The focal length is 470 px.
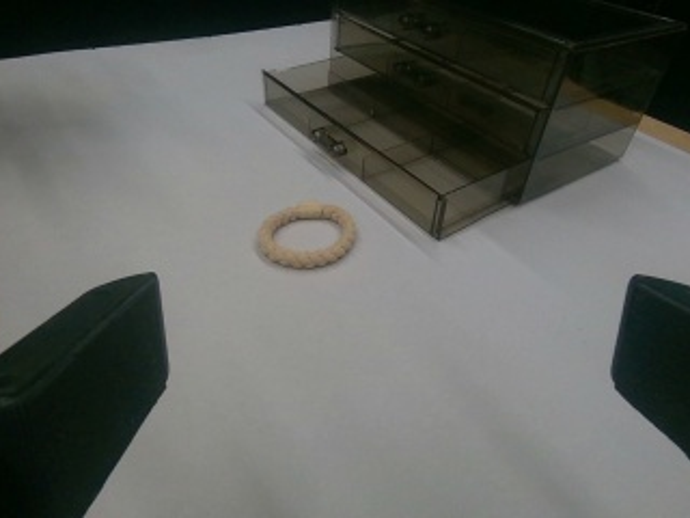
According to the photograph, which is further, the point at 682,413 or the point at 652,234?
the point at 652,234

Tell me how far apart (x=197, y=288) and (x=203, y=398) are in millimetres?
67

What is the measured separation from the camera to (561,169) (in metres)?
0.328

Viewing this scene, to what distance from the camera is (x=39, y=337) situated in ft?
0.213

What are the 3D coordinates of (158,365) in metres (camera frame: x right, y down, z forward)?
(-0.033, 0.019, 0.082)

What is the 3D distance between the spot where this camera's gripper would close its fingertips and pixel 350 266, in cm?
15.3

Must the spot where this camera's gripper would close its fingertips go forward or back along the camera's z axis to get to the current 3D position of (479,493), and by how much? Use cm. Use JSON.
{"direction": "forward", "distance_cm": 6.3}

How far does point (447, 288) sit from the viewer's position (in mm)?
259

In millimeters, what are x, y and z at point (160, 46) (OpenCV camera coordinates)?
(-206, -237, 516)

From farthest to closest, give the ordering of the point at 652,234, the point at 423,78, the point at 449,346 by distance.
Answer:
the point at 423,78, the point at 652,234, the point at 449,346

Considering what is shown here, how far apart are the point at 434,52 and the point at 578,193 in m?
0.145

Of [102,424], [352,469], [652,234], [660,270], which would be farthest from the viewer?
[652,234]

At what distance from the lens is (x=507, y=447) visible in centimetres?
19.0

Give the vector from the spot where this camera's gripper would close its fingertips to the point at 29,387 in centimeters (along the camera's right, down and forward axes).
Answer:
(-4.4, 0.9, -5.8)

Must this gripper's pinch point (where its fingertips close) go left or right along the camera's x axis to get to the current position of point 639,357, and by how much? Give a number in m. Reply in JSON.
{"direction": "right", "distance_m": 0.045}

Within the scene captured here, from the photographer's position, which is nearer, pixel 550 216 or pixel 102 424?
pixel 102 424

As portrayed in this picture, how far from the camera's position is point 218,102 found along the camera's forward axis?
0.420 meters

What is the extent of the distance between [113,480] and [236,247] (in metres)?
0.136

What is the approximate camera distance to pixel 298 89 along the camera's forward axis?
0.426 m

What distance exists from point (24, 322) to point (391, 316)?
17.6cm

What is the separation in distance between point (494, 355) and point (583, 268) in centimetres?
9.6

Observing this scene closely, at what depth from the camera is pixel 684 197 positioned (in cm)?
34.4

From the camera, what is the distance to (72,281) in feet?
0.787

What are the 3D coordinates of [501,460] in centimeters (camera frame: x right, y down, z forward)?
(6.2, 8.0, 18.6)

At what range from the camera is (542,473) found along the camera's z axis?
0.183m

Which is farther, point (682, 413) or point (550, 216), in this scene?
point (550, 216)
